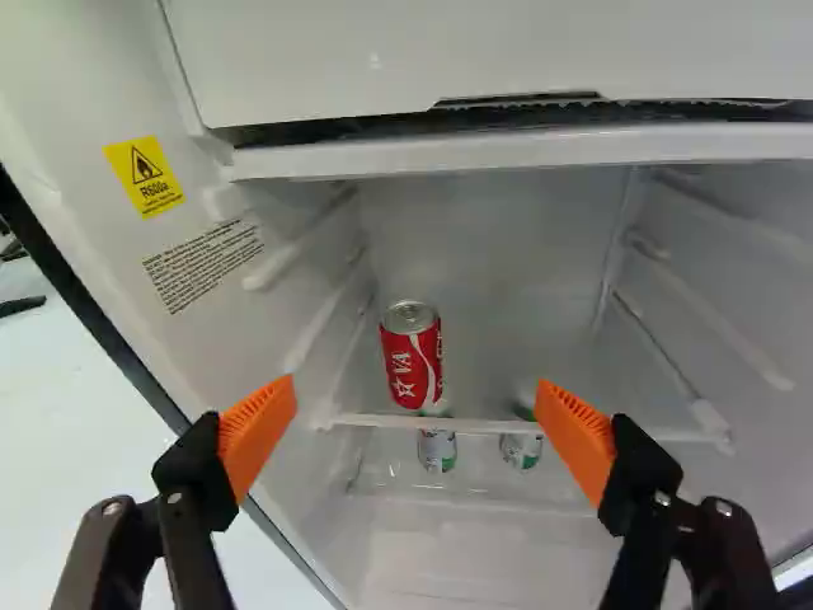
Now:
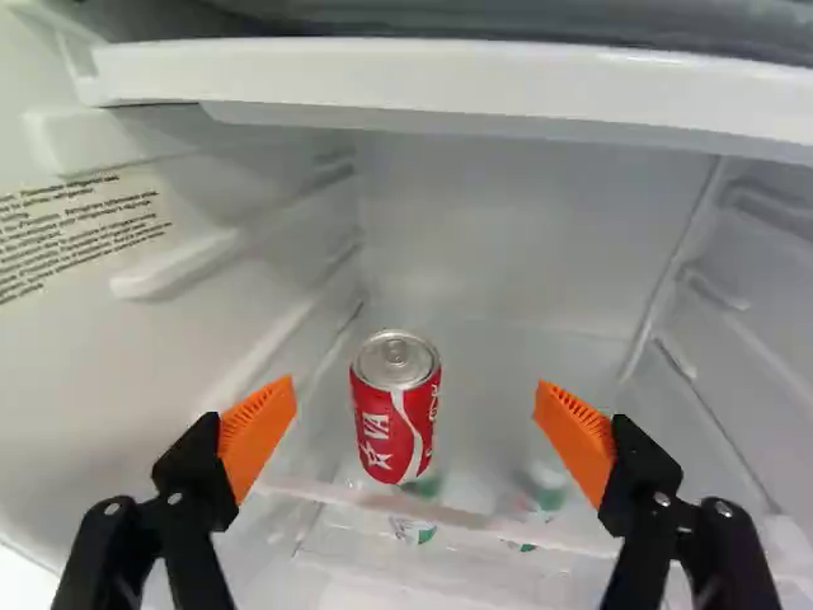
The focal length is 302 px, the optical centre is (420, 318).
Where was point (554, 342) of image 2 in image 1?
[535, 305]
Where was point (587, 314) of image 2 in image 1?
[558, 279]
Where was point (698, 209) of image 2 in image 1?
[630, 184]
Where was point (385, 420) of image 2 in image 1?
[408, 356]
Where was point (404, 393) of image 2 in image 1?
[418, 335]
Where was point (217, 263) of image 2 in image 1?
[287, 266]
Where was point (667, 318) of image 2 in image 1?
[620, 274]
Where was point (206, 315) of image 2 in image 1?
[285, 301]
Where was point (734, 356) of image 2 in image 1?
[663, 294]
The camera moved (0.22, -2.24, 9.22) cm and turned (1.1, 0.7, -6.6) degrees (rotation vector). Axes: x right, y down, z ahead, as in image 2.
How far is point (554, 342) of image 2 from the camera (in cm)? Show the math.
Same point in image 1: (535, 305)
Lens distortion: small
Without the rotation = (535, 305) rotated by (-1.1, -0.7, 6.6) degrees = (531, 324)
Shift in x = 531 - 554 = -23 px
Pixels from centre = 531 - 420 = 111 px
Depth = (focal length · move right - pixels from centre · move ahead) / shift = (302 · 0.22 - 111 · 9.22) / (-23) = (66.44 - 1023.42) / (-23) = -956.98 / (-23) = 41.6 cm
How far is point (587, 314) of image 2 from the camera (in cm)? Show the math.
Same point in image 1: (558, 279)
Lens distortion: small
Without the rotation = (558, 279) rotated by (-1.1, -0.7, 6.6) degrees = (557, 301)
Shift in x = 557 - 587 = -30 px
Pixels from centre = 557 - 420 = 137 px
Depth = (focal length · move right - pixels from centre · move ahead) / shift = (302 · 0.22 - 137 · 9.22) / (-30) = (66.44 - 1263.14) / (-30) = -1196.7 / (-30) = 39.9 cm
